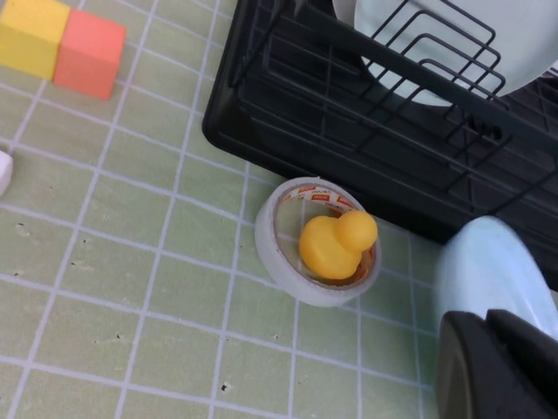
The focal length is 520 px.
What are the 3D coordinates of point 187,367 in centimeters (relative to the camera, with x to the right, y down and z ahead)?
(-4.9, 8.4, 29.3)

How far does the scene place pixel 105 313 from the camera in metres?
0.29

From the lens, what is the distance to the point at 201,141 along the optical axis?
0.38m

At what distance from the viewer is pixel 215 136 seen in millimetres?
380

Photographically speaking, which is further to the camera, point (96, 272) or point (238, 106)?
point (238, 106)

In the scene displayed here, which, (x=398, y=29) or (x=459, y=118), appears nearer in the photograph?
(x=398, y=29)

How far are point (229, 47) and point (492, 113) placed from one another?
21.0 centimetres

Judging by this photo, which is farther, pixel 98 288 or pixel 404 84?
pixel 404 84

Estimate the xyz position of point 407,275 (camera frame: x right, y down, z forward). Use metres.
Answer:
(0.100, 0.045, 0.403)

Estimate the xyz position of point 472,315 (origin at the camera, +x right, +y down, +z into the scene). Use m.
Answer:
(0.040, 0.020, 0.108)

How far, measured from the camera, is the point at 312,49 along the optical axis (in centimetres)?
46.1

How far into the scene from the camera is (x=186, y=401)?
0.930 ft

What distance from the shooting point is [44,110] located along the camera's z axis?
337 millimetres

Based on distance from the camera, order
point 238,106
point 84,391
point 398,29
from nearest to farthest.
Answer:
point 84,391 → point 238,106 → point 398,29

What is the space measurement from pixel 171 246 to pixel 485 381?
0.864 ft

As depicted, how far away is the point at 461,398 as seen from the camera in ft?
0.30

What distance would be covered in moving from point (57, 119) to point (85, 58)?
0.04 metres

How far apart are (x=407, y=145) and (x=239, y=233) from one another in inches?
7.51

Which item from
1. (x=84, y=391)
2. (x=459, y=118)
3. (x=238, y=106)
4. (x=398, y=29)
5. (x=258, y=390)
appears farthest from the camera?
(x=459, y=118)

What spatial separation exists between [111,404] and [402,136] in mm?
298

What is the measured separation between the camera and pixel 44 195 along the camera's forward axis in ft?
1.01

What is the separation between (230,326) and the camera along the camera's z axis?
31.6 centimetres
